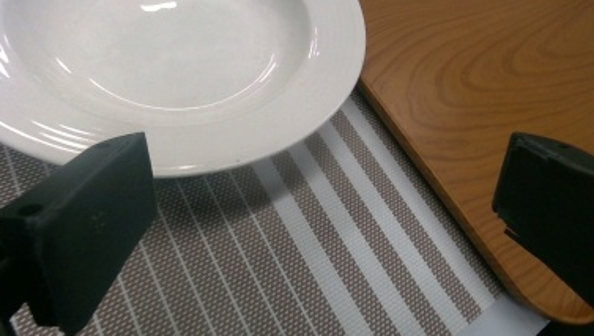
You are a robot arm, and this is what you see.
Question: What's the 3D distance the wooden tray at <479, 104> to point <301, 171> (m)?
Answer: 0.139 meters

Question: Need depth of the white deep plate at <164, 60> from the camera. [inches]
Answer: 7.7 inches

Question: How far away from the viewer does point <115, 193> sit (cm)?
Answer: 7.1 centimeters

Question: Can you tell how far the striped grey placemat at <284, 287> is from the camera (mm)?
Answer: 156 millimeters

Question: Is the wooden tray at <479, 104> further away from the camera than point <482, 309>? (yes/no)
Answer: yes

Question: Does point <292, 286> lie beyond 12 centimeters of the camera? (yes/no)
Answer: yes

